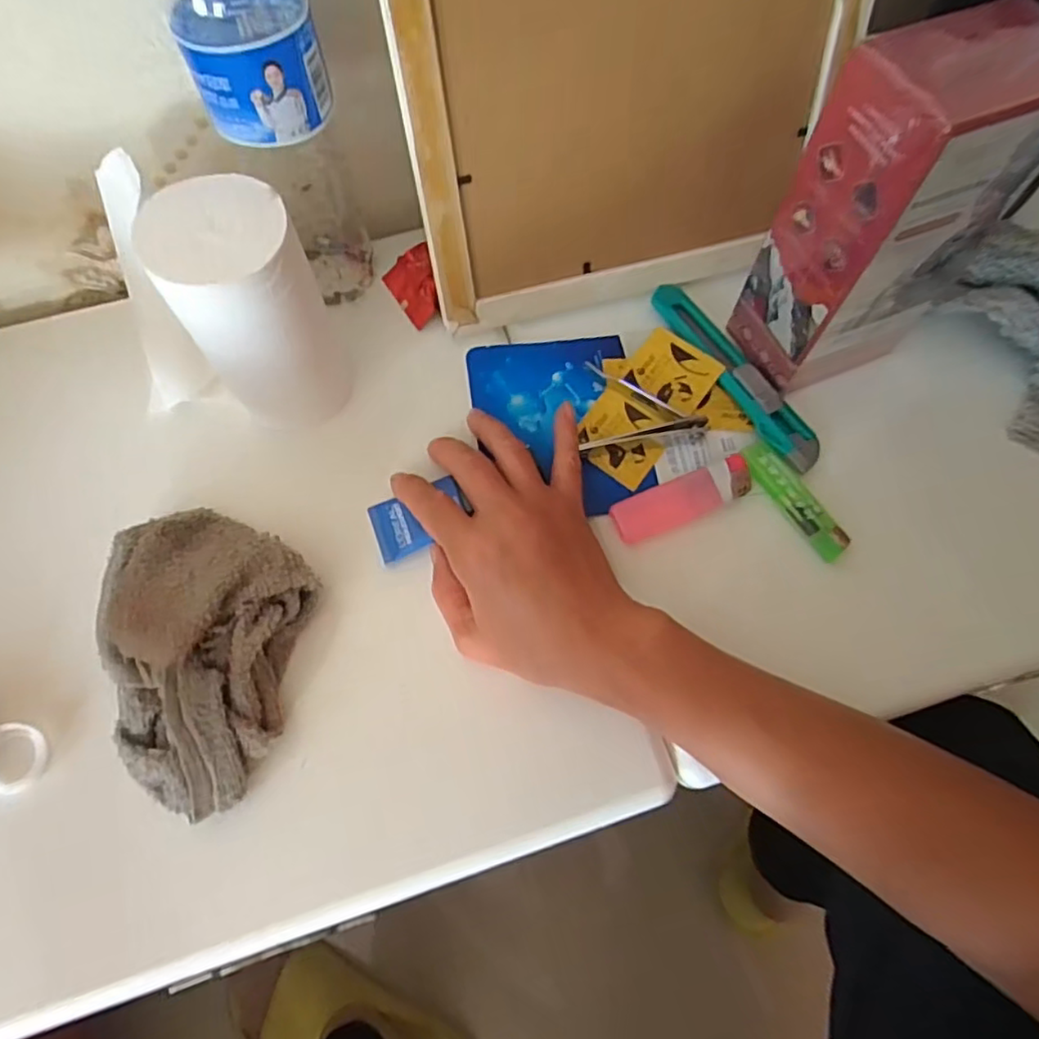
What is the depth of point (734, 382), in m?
0.39
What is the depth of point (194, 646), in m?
0.29
